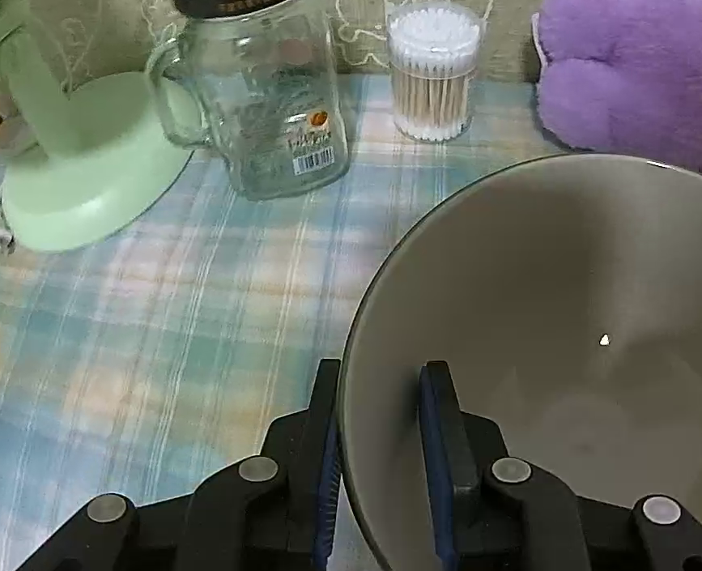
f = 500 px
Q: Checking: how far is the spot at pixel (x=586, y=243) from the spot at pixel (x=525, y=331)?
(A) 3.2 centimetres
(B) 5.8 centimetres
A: (A)
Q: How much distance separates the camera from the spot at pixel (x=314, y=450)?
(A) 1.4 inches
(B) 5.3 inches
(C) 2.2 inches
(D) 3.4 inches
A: (D)
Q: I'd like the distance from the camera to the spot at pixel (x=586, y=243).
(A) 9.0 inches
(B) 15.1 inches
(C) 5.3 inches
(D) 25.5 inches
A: (C)
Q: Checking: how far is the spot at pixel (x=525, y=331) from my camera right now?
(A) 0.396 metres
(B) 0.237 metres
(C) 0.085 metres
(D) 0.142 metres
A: (D)
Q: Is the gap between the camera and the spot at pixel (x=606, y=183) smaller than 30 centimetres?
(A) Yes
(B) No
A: (A)
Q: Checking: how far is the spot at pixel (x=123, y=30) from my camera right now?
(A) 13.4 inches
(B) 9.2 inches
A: (A)
